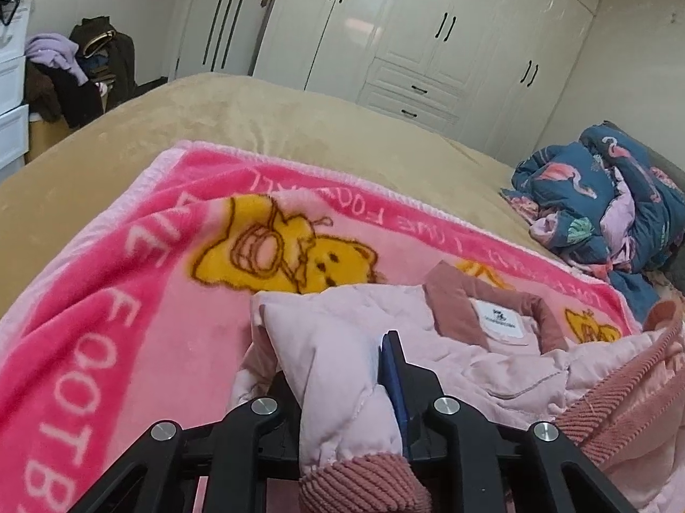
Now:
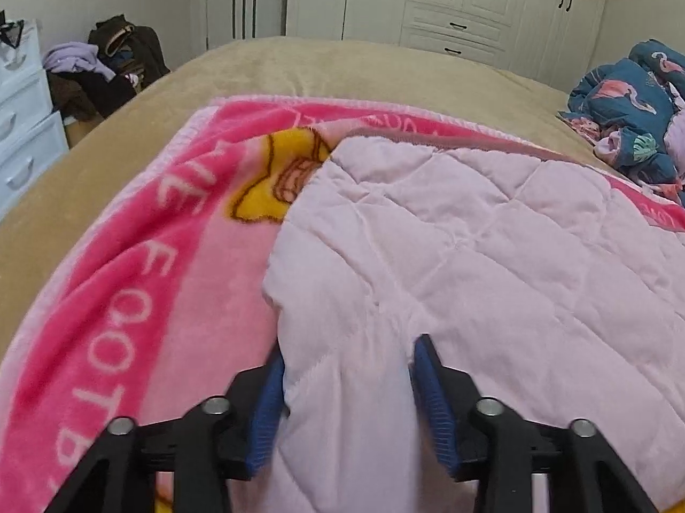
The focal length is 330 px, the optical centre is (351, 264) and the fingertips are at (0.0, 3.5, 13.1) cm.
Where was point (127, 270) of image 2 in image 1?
[93, 314]
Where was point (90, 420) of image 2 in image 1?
[59, 456]
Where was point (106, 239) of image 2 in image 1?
[73, 279]
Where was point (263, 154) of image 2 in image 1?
[224, 216]
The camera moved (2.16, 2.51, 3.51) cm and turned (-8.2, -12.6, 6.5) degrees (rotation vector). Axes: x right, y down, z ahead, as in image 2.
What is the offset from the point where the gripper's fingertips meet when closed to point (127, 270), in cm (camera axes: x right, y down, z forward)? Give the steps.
Match in image 1: (93, 314)
Lens distortion: too large to triangulate
Depth by eye ~ 22.2 cm
Right of the camera ~ -18.0 cm
Down from the camera ~ 0.5 cm
From the fingertips = (right, down, depth) - fingertips = (-18.0, 0.5, 22.2) - (0.0, 3.5, 13.1) = (-18.0, -3.0, 9.1) cm
If I closed now, would that point be between the fingertips? no
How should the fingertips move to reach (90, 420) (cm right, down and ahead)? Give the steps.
Match in image 1: (59, 456)
Lens distortion: too large to triangulate
Depth by eye ~ 14.4 cm
Right of the camera ~ -16.8 cm
Down from the camera ~ 10.1 cm
From the fingertips = (right, down, depth) - fingertips = (-16.8, 10.1, 14.4) - (0.0, 3.5, 13.1) = (-16.8, 6.6, 1.3) cm
If I closed now, would that point be between the fingertips? no
